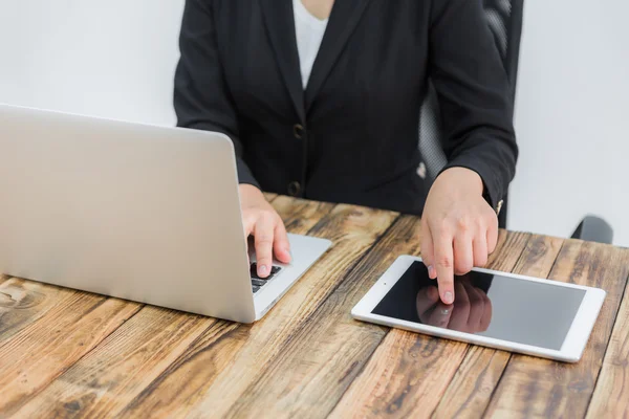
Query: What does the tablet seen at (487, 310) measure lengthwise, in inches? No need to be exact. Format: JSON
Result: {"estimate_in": 9}
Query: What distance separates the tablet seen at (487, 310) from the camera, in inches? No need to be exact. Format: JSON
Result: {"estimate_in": 46}
